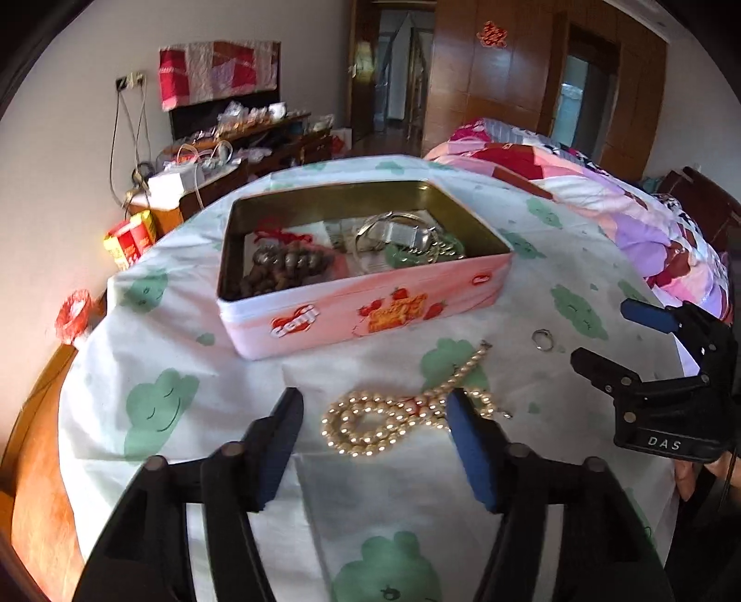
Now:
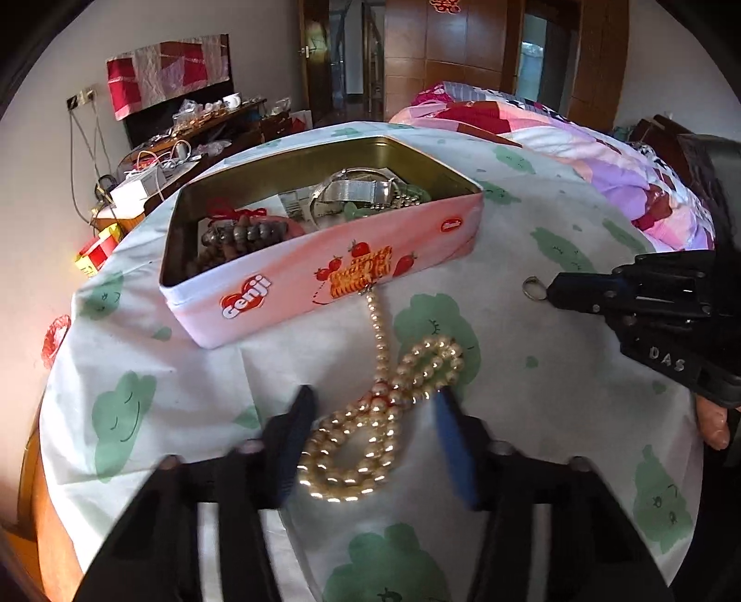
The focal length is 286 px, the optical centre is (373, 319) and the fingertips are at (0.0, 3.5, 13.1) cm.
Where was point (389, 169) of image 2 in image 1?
[429, 212]
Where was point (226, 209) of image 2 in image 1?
[272, 229]
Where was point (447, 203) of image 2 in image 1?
[479, 261]
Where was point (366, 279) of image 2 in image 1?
[401, 320]
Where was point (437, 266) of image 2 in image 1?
[464, 313]
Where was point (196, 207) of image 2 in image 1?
[246, 223]
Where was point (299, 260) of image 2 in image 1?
[347, 298]
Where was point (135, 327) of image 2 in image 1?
[178, 327]
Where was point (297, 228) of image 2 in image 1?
[342, 262]
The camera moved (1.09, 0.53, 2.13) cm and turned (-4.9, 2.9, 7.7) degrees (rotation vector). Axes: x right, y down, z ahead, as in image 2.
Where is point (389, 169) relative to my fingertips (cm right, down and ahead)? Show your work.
Same point in image 1: (429, 212)
Lens distortion: noticeable, but triangulation still works here
Corrected for the turn = (429, 212) rotated by (4.9, -2.9, -7.7) degrees = (399, 178)
Shift in x = 399 − 389 = 10 px
Pixels from centre = 399 − 373 = 26 px
Depth = (focal length × move right − pixels from centre × move ahead) / shift = (286 × 1.09 − 26 × 2.13) / 10 = (311.74 − 55.38) / 10 = 256.36 / 10 = 25.6 cm
Right of the camera ≈ 1.6 cm
Down from the camera ≈ -14.9 cm
Offset = (right, down, depth) − fingertips = (1.6, -14.9, 25.6) − (0.0, 3.5, 13.1) = (1.6, -18.4, 12.5) cm
Between the fingers? no
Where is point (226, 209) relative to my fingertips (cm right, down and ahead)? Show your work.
Same point in image 1: (272, 229)
Lens distortion: too large to triangulate
Depth by eye ≈ 22.2 cm
Right of the camera ≈ -13.5 cm
Down from the camera ≈ -10.0 cm
Offset = (right, down, depth) − fingertips = (-13.5, -10.0, 22.2) − (0.0, 3.5, 13.1) = (-13.5, -13.5, 9.1) cm
Between the fingers? no
